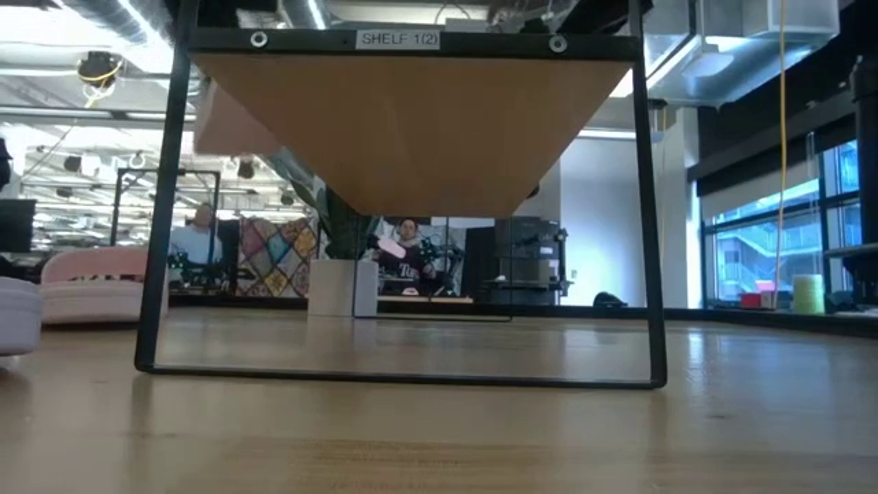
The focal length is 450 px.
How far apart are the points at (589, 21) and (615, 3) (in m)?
0.03
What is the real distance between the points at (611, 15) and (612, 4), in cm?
0.9
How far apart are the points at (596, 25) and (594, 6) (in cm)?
1.6
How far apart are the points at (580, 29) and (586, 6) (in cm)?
1.9
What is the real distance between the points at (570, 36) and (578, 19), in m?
0.01
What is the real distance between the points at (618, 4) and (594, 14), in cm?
2.0
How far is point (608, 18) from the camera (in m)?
0.41
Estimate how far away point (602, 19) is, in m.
0.41
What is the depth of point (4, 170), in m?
0.41
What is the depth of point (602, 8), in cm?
40.8
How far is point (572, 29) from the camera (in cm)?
42.1
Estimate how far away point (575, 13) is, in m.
0.41
